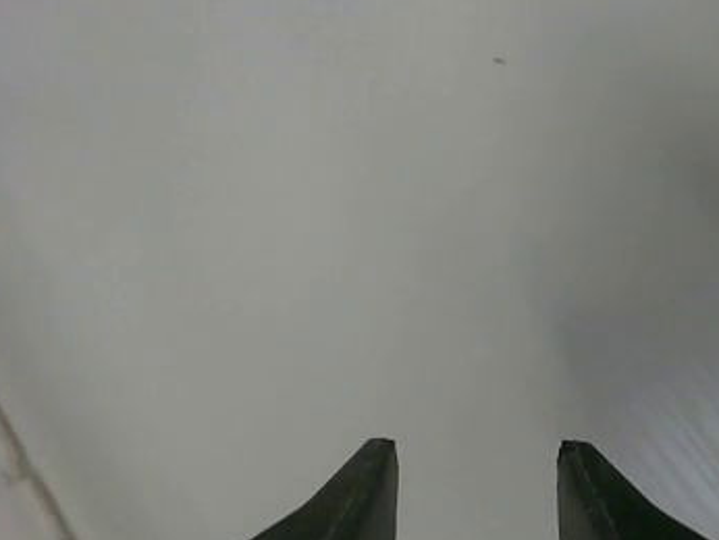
camera to the point at (304, 376) distance pls
1. 137mm
2. 64mm
3. 627mm
4. 293mm
-> 4
Nearer to camera: the point at (127, 304), or the point at (28, 385)?
1. the point at (127, 304)
2. the point at (28, 385)
-> 1
How far away does the point at (404, 281) sit from the point where this was shot?
1. 858mm
2. 260mm
3. 473mm
4. 1559mm
-> 2
